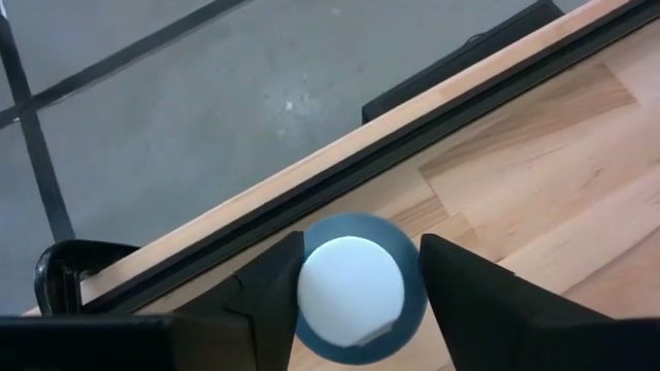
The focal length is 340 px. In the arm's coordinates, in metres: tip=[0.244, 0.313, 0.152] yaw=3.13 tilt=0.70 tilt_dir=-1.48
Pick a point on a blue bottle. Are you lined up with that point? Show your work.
Blue bottle: at (353, 291)
Spot straight below the gripper: (363, 246)
Gap right in the image ≈ -0.004 m
Gap up in the image ≈ -0.015 m
Image right, in the arm's axes = (cos(yaw), sin(yaw)) = (cos(3.13), sin(3.13)) = (-1.000, 0.012)
Image up, in the arm's axes = (-sin(yaw), cos(yaw)) = (-0.012, -1.000)
Move = gap right · image right + gap up · image up = -0.004 · (-1.000, 0.012) + (-0.015) · (-0.012, -1.000) = (0.004, 0.015) m
Goal = tip + move = (0.244, 0.313) + (0.004, 0.015) = (0.248, 0.328) m
Length of the move = √(0.004² + 0.015²) = 0.016 m
Lined up (within 0.02 m)? 0.016 < 0.02, so yes
